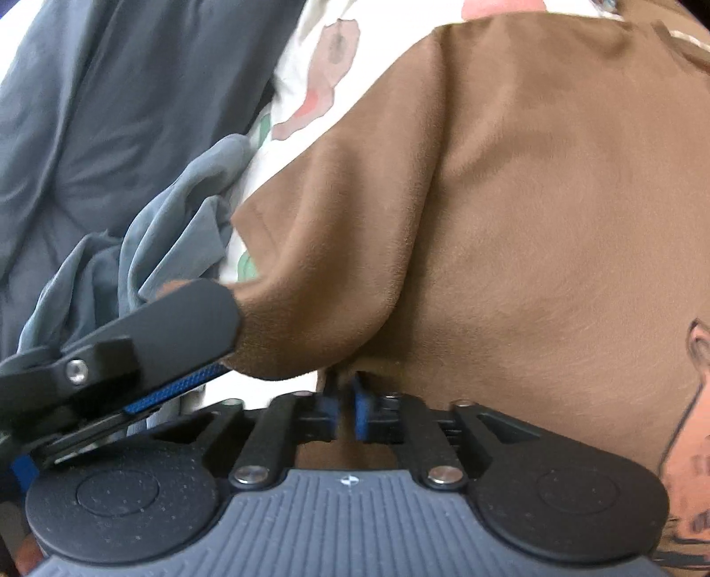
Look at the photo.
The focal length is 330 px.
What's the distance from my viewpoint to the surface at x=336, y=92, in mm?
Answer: approx. 262 mm
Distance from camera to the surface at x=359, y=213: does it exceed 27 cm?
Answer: nope
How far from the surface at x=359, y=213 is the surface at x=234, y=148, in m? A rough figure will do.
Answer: approx. 0.22 m
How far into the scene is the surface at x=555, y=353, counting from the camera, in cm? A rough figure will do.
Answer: approx. 10 cm
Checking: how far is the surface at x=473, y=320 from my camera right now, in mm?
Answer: approx. 127 mm
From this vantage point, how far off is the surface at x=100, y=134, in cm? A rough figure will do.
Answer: approx. 27 cm
